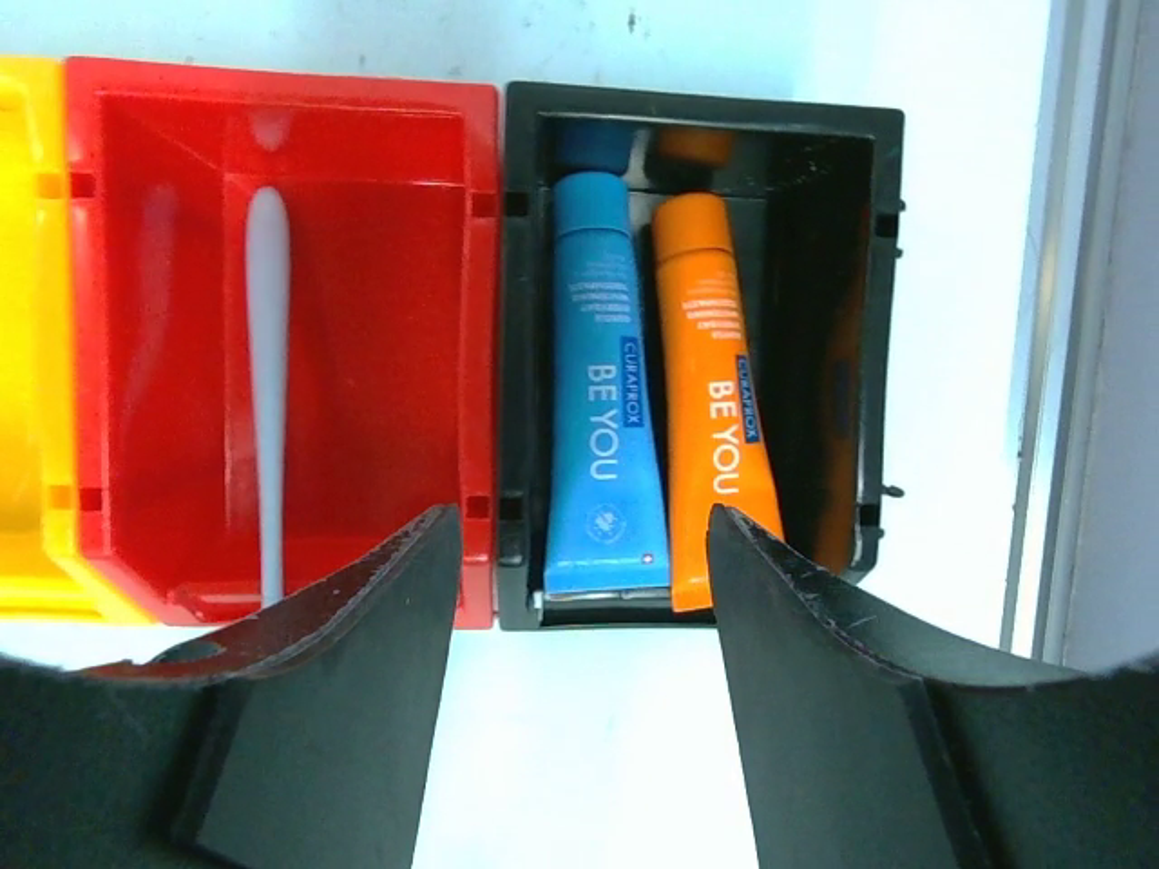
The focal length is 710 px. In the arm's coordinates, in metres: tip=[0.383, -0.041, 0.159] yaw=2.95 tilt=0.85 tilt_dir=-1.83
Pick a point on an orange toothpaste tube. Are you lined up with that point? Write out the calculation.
Orange toothpaste tube: at (718, 460)
Where the gripper would land, going straight down: (566, 476)
Error right in the image ~ 0.053 m
Error up in the image ~ 0.004 m
Image right, in the arm's axes = (cos(yaw), sin(yaw)) = (cos(2.95), sin(2.95)) = (-0.982, 0.190)
Image up, in the arm's axes = (-sin(yaw), cos(yaw)) = (-0.190, -0.982)
Move = error right * image right + error up * image up = 0.053 * (-0.982, 0.190) + 0.004 * (-0.190, -0.982) = (-0.053, 0.006) m
New position = tip + move = (0.383, -0.041) + (-0.053, 0.006) = (0.330, -0.035) m
Length of the move = sqrt((-0.053)**2 + 0.006**2) = 0.053 m
Lined up (within 0.02 m)? 0.053 >= 0.02, so no
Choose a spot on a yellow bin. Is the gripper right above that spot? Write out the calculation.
Yellow bin: at (38, 596)
Where the gripper would land, going straight down: (566, 476)
Error right in the image ~ -0.182 m
Error up in the image ~ -0.038 m
Image right, in the arm's axes = (cos(yaw), sin(yaw)) = (cos(2.95), sin(2.95)) = (-0.982, 0.190)
Image up, in the arm's axes = (-sin(yaw), cos(yaw)) = (-0.190, -0.982)
Move = error right * image right + error up * image up = -0.182 * (-0.982, 0.190) + (-0.038) * (-0.190, -0.982) = (0.186, 0.003) m
New position = tip + move = (0.383, -0.041) + (0.186, 0.003) = (0.569, -0.038) m
Length of the move = sqrt(0.186**2 + 0.003**2) = 0.186 m
Lined up (within 0.02 m)? 0.186 >= 0.02, so no
